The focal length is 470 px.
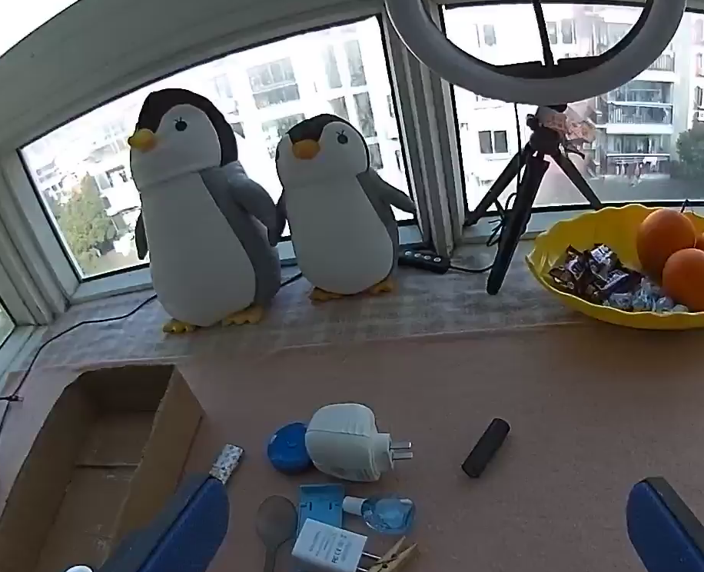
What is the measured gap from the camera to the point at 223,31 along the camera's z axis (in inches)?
18.85

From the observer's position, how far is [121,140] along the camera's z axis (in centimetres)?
64.1

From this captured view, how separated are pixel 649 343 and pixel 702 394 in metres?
0.079

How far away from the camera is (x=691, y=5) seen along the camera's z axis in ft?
1.245

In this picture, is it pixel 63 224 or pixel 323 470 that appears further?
pixel 63 224

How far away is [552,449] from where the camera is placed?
33.6cm

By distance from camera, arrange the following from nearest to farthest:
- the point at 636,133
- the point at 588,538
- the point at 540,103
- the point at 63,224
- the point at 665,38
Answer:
the point at 588,538 → the point at 665,38 → the point at 540,103 → the point at 636,133 → the point at 63,224

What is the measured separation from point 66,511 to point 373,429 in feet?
1.144

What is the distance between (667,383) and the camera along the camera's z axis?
35.0 centimetres

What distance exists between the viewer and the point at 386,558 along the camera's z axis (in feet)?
0.928

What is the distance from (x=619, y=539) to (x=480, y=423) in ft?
0.503

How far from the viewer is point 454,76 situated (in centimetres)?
39.8

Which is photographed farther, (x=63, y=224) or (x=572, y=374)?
(x=63, y=224)

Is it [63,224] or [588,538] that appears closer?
[588,538]

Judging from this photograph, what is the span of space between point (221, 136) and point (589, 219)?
1.458 ft

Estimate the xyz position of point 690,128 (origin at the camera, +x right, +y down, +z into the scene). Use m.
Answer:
(0.436, -0.228, 0.491)

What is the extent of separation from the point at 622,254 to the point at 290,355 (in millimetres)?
407

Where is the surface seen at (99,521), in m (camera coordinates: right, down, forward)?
(-0.256, 0.215, 0.374)

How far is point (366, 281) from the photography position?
1.836 ft

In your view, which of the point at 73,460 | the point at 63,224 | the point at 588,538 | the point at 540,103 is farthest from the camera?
the point at 63,224

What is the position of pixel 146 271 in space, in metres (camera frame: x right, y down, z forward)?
(-0.351, -0.033, 0.757)

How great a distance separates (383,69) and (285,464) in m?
0.447

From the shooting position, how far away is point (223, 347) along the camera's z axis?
55.7 cm
